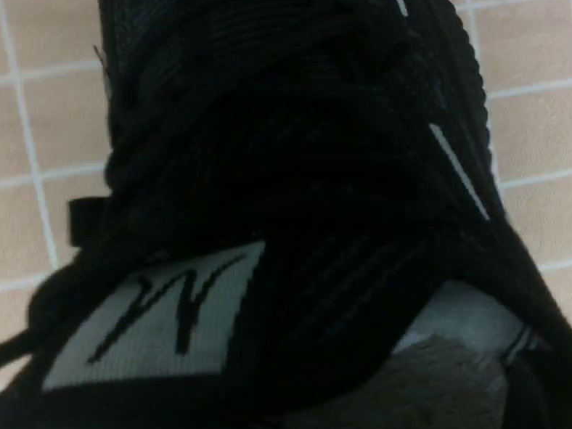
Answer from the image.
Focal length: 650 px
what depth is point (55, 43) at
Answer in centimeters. I'd estimate 27.1 centimeters.
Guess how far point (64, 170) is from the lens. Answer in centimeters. I'd say 27.1 centimeters.
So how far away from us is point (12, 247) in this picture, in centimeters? Looks like 26.9 centimeters.
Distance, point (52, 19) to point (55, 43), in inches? Looks like 0.4 inches.
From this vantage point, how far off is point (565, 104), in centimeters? Roughly 29.2 centimeters from the viewpoint.
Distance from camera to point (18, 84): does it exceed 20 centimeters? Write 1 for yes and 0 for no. 1
